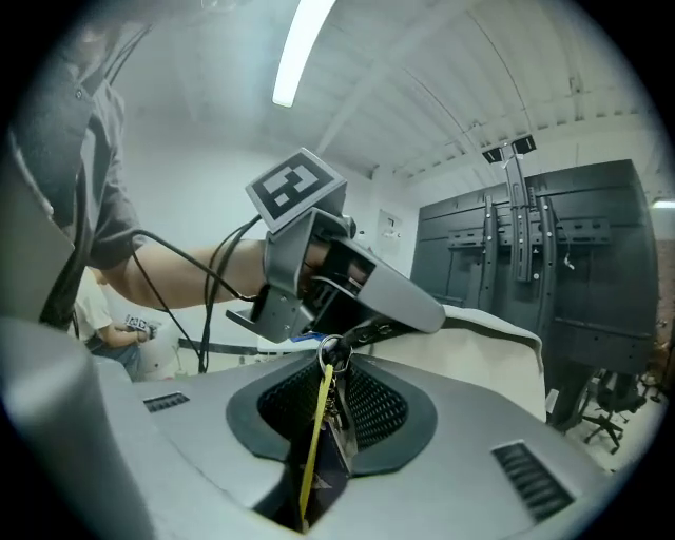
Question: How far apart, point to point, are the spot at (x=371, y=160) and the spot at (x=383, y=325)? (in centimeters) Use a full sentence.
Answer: The real-world distance between the spot at (x=371, y=160) and the spot at (x=383, y=325) is approximately 278.4 cm.

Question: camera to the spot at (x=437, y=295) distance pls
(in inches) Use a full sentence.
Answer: The range from the camera to the spot at (x=437, y=295) is 31.0 in.

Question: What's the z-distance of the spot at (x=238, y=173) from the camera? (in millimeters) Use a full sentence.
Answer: Seen from the camera, the spot at (x=238, y=173) lies at a depth of 1569 mm.

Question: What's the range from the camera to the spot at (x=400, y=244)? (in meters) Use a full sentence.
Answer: The range from the camera to the spot at (x=400, y=244) is 2.478 m.

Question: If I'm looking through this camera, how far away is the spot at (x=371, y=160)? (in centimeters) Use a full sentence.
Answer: The spot at (x=371, y=160) appears at a camera distance of 222.6 cm.

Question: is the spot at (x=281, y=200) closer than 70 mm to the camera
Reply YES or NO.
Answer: NO

